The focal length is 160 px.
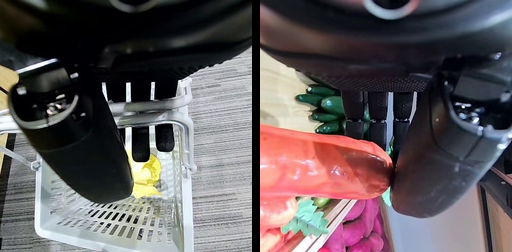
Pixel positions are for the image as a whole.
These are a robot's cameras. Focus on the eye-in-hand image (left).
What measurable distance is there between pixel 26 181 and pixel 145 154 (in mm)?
717

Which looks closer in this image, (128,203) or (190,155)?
(190,155)

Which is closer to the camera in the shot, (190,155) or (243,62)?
(190,155)

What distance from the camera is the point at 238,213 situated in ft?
1.69

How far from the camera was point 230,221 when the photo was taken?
51.1cm

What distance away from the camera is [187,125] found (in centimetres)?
12.6

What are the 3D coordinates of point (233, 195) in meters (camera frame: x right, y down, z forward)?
(0.375, 0.243, 0.540)

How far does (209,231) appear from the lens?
1.660 ft

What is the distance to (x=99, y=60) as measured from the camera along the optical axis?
5.1 cm

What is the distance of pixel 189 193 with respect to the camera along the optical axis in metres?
0.21

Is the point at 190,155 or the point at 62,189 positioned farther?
the point at 62,189

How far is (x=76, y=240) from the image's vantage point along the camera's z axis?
0.916ft

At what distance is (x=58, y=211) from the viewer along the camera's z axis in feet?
1.04

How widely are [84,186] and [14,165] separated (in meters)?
0.79

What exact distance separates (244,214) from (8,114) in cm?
69.6

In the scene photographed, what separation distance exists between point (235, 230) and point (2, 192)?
883 mm

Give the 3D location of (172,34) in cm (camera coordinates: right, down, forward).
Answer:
(1.3, -2.4, 4.3)
